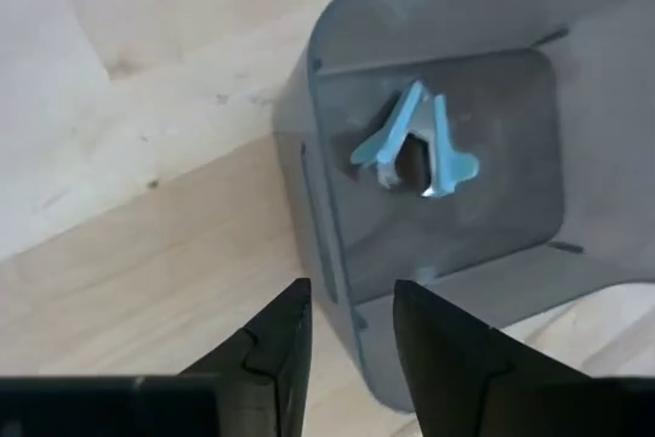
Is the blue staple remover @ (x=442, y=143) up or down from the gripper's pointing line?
up
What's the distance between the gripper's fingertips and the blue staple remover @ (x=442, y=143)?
approx 115mm
